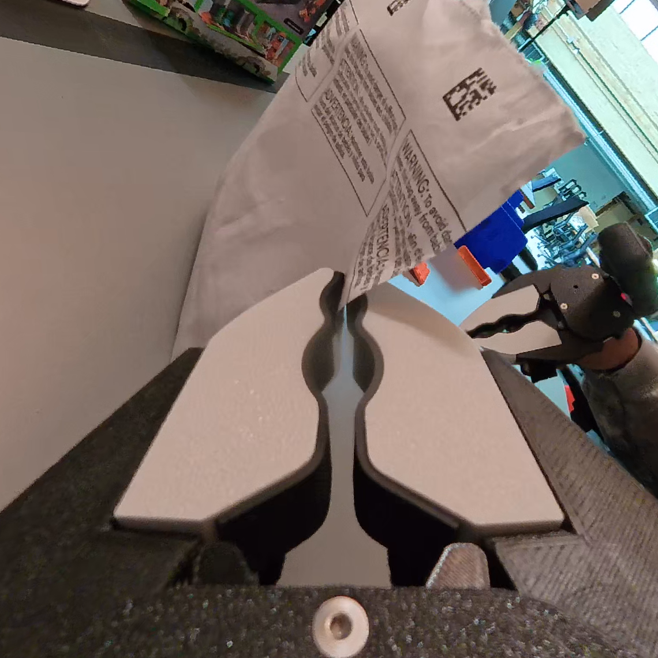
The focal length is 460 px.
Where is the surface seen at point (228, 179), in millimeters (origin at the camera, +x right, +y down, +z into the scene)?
(-45, -70, 213)

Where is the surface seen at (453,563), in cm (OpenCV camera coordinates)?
(1.6, 2.9, 5.9)

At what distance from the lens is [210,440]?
77mm

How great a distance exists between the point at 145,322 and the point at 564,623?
0.20 m

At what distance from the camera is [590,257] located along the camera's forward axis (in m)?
4.63

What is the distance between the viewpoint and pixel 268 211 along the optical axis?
0.16 metres

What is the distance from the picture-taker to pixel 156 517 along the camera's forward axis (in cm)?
6.6

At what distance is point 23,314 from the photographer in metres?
0.17

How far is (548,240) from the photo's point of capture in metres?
4.71

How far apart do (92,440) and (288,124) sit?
0.12 metres

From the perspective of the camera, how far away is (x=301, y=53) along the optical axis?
72.7 cm

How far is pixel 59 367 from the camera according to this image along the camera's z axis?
172mm

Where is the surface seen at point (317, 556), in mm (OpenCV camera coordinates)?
(-4, 97, 207)

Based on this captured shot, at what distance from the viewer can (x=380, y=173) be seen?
11.9 centimetres
